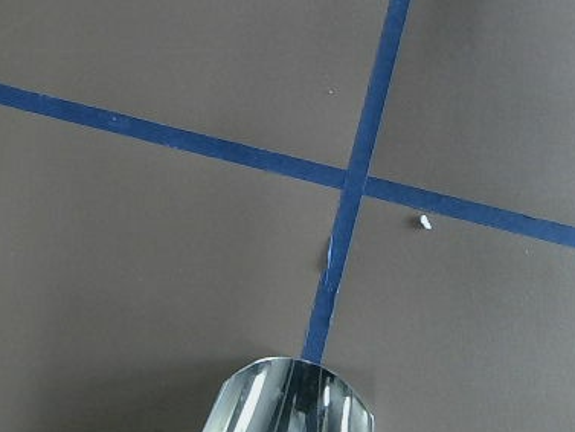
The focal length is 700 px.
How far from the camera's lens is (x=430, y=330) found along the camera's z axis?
1.125 ft

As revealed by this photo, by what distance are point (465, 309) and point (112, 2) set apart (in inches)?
9.12

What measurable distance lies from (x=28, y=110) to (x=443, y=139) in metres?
0.205

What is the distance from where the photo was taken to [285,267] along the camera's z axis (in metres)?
0.344

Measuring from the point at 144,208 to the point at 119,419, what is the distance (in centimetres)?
10.0

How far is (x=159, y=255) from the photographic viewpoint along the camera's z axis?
0.345 m

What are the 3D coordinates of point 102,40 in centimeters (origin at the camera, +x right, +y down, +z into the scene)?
(-9.2, -8.8, 34.9)

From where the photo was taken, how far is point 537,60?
1.141 feet

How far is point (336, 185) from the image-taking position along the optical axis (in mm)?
346

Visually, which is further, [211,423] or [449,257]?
[449,257]

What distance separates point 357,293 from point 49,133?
0.558ft

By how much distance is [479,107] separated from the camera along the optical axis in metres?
0.347

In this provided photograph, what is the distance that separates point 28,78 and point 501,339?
0.867 feet

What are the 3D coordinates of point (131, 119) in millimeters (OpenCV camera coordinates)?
(-77, -48, 348)

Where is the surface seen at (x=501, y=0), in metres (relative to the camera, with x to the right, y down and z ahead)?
(0.108, -0.109, 0.349)

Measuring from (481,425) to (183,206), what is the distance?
0.177 metres

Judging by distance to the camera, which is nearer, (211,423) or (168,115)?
(211,423)

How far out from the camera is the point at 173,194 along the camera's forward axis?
1.136 feet

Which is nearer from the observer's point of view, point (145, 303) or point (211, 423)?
point (211, 423)

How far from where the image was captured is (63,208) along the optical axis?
347 millimetres

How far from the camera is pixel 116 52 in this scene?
0.349 meters
